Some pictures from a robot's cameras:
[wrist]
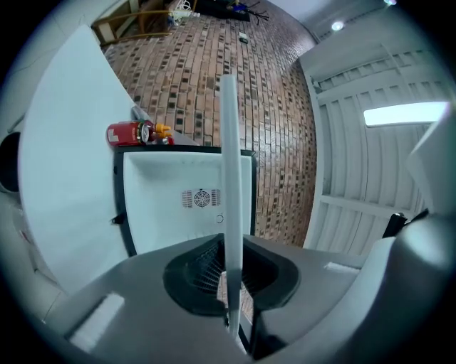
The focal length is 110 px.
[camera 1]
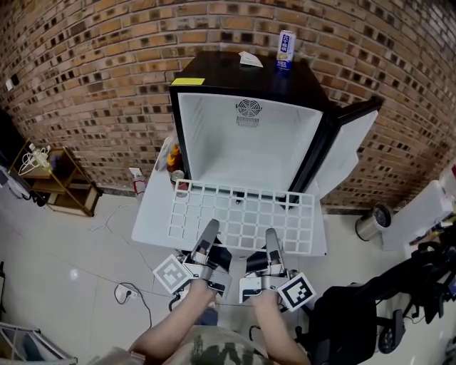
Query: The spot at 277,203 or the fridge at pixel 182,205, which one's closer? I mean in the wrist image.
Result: The fridge at pixel 182,205
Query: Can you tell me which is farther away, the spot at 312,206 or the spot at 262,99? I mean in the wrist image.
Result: The spot at 312,206
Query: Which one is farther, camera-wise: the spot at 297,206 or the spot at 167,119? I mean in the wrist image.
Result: The spot at 297,206
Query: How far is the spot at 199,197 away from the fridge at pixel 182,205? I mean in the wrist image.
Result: About 92 millimetres
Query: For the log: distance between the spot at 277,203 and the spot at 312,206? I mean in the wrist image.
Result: About 757 millimetres
